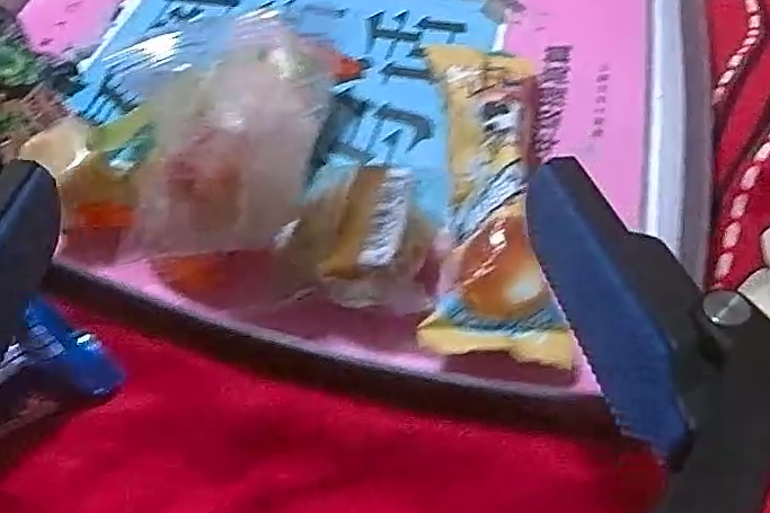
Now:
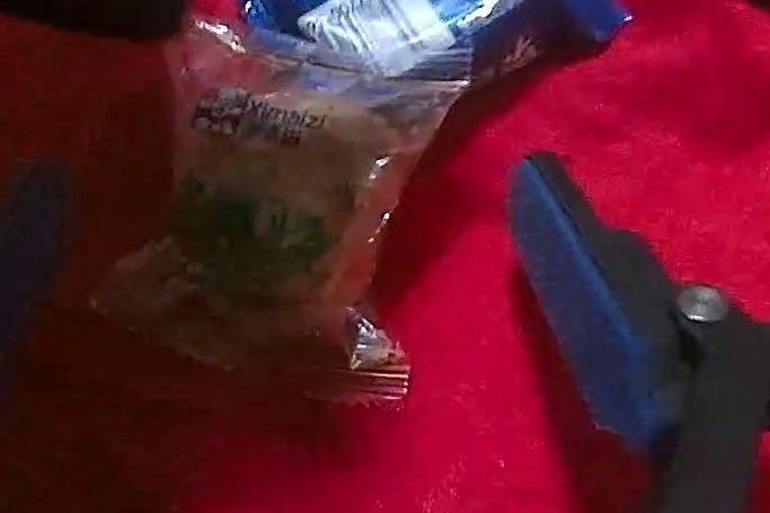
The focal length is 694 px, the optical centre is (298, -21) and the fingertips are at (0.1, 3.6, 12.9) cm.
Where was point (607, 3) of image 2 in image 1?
[108, 364]
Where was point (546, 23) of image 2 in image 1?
[47, 386]
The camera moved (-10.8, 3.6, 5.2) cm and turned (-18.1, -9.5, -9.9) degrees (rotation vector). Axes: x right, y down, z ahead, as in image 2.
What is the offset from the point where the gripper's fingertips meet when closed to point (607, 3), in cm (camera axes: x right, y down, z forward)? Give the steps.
Same point in image 1: (108, 364)
Lens distortion: too large to triangulate
Depth ≈ 15.0 cm
Right of the camera ≈ 7.2 cm
Down from the camera ≈ 0.6 cm
Offset = (right, down, depth) − fingertips = (7.2, 0.6, 15.0) − (0.1, 3.6, 12.9) = (7.1, -3.0, 2.1) cm
Between the fingers? no
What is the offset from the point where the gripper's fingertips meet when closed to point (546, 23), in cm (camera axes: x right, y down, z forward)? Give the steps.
Same point in image 1: (47, 386)
Lens distortion: too large to triangulate
Depth ≈ 14.6 cm
Right of the camera ≈ 5.5 cm
Down from the camera ≈ 1.0 cm
Offset = (right, down, depth) − fingertips = (5.5, 1.0, 14.6) − (0.1, 3.6, 12.9) = (5.4, -2.6, 1.7) cm
Between the fingers? no
